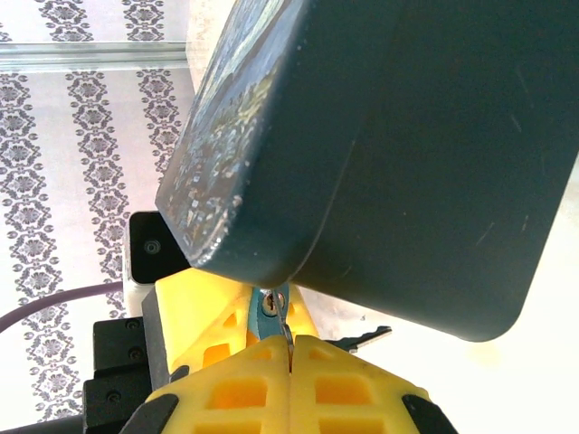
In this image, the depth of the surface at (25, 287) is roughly 61.8 cm.
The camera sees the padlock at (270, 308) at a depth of 11.9 cm.
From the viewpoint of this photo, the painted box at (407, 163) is 7.7 cm away.
